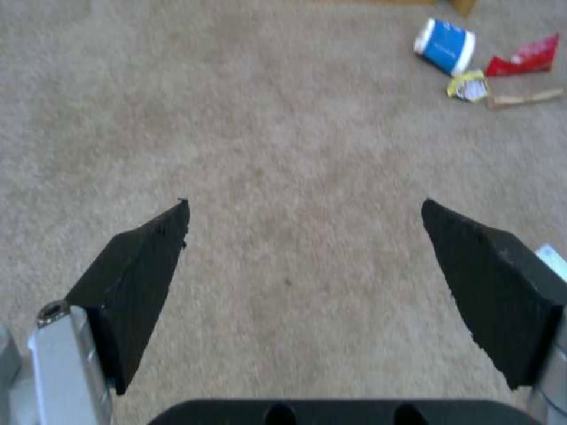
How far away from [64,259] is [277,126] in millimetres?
363

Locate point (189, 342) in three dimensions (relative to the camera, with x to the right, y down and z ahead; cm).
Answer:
(-11.7, 12.0, 35.3)

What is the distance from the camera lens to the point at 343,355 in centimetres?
37.3

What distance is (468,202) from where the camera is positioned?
52.1 centimetres

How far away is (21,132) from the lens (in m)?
0.445

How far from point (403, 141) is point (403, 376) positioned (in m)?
0.341

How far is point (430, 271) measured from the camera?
44.8 centimetres

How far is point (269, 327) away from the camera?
1.228ft

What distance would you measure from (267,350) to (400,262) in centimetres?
23.4

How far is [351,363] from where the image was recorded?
0.371 metres

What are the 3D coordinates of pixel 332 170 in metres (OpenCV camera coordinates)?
(0.086, -0.055, 0.515)

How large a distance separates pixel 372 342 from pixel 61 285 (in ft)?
1.332

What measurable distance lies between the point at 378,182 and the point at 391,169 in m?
0.040

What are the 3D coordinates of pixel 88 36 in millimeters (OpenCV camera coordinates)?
(-399, -266, 581)

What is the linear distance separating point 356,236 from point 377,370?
15.3 centimetres

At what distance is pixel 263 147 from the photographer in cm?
51.3

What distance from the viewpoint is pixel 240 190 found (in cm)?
46.5

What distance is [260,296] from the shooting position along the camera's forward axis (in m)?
0.393
